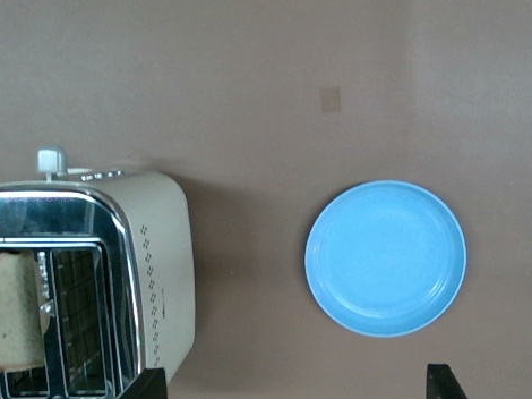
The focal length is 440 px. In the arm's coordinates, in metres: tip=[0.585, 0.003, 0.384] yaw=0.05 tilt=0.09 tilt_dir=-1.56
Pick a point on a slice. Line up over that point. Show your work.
Slice: pixel (2, 340)
Where the gripper would land: (320, 205)
Error right in the image ≈ -0.263 m
Error up in the image ≈ -0.075 m
Image right, in the arm's axes = (cos(yaw), sin(yaw)) = (cos(0.05), sin(0.05)) = (0.999, 0.050)
Image up, in the arm's axes = (-sin(yaw), cos(yaw)) = (-0.050, 0.999)
Move = error right × image right + error up × image up = -0.263 × (0.999, 0.050) + (-0.075) × (-0.050, 0.999) = (-0.259, -0.088) m
Target = tip + move = (0.585, 0.003) + (-0.259, -0.088) = (0.326, -0.085) m
Length of the move = √((-0.259)² + (-0.088)²) = 0.274 m
Lined up before moving (within 0.02 m)? 0.274 ≥ 0.02, so no
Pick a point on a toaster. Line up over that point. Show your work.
Toaster: pixel (105, 232)
Where the gripper would land: (320, 205)
Error right in the image ≈ -0.177 m
Error up in the image ≈ 0.011 m (measured parallel to the ground, though from here the point appears below the landing spot)
Image right, in the arm's axes = (cos(yaw), sin(yaw)) = (cos(0.05), sin(0.05)) = (0.999, 0.050)
Image up, in the arm's axes = (-sin(yaw), cos(yaw)) = (-0.050, 0.999)
Move = error right × image right + error up × image up = -0.177 × (0.999, 0.050) + 0.011 × (-0.050, 0.999) = (-0.177, 0.002) m
Target = tip + move = (0.585, 0.003) + (-0.177, 0.002) = (0.408, 0.005) m
Length of the move = √((-0.177)² + 0.002²) = 0.177 m
Lined up before moving (within 0.02 m)? 0.177 ≥ 0.02, so no
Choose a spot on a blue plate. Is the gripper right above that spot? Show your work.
Blue plate: pixel (385, 247)
Where the gripper would land: (320, 205)
Error right in the image ≈ 0.081 m
Error up in the image ≈ -0.055 m
Image right, in the arm's axes = (cos(yaw), sin(yaw)) = (cos(0.05), sin(0.05)) = (0.999, 0.050)
Image up, in the arm's axes = (-sin(yaw), cos(yaw)) = (-0.050, 0.999)
Move = error right × image right + error up × image up = 0.081 × (0.999, 0.050) + (-0.055) × (-0.050, 0.999) = (0.084, -0.051) m
Target = tip + move = (0.585, 0.003) + (0.084, -0.051) = (0.669, -0.048) m
Length of the move = √(0.084² + (-0.051)²) = 0.098 m
Lined up (within 0.02 m)? 0.098 ≥ 0.02, so no
